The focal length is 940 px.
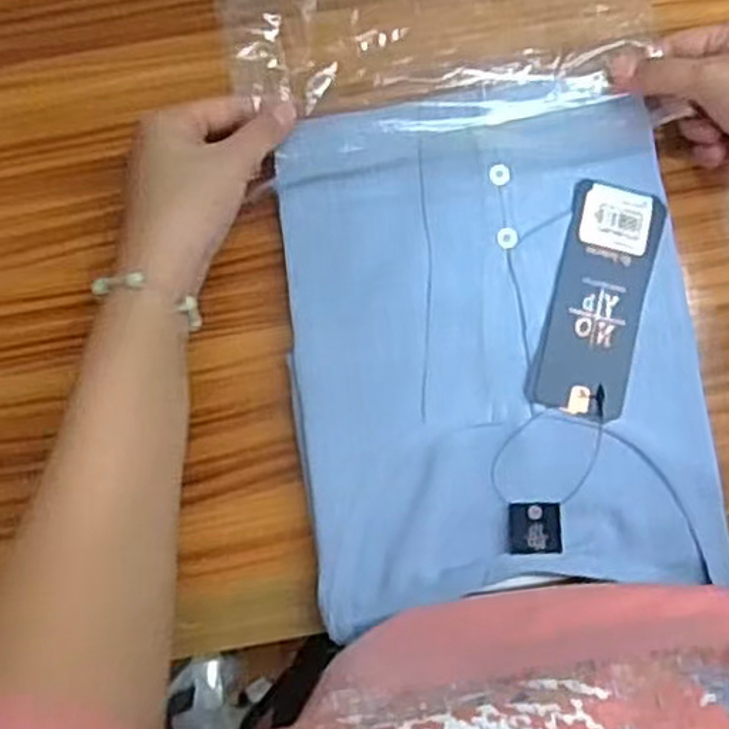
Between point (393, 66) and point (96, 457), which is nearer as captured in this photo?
point (96, 457)

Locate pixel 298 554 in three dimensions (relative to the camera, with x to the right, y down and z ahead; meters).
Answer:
(-0.034, 0.098, 0.521)

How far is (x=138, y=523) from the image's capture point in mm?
397

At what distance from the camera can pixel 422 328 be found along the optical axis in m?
0.492

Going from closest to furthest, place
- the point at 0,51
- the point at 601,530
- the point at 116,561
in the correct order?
the point at 116,561
the point at 601,530
the point at 0,51

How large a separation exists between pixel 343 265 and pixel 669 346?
0.569 feet

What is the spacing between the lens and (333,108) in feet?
1.601

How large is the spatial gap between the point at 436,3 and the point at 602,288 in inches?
6.96

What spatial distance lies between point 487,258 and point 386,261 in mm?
53

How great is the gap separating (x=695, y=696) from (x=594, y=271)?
254 mm

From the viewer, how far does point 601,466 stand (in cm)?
47.6

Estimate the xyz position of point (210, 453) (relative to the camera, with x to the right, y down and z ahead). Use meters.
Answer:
(-0.081, 0.045, 0.520)

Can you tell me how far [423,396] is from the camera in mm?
490

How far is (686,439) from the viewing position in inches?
18.63

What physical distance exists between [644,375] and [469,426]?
0.092 m

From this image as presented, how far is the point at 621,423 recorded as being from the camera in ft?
1.556

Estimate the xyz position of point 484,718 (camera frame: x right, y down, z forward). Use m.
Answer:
(0.034, 0.095, 0.271)

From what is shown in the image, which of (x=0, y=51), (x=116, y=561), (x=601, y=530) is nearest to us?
(x=116, y=561)

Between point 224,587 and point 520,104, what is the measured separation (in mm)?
293

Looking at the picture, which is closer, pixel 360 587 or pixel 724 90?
pixel 724 90

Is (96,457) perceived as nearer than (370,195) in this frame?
Yes

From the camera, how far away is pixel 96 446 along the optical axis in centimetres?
39.7

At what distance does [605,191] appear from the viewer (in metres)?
0.483
